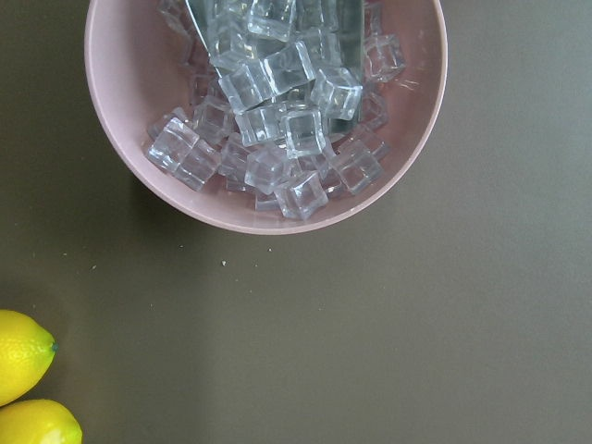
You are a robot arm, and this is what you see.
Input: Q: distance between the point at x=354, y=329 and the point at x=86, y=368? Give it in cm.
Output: 21.3 cm
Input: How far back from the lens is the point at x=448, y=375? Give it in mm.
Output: 352 mm
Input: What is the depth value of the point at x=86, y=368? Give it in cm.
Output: 33.3 cm
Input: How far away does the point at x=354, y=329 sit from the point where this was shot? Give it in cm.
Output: 34.5 cm
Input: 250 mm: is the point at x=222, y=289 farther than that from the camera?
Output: yep
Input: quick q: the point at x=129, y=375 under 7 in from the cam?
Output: nope
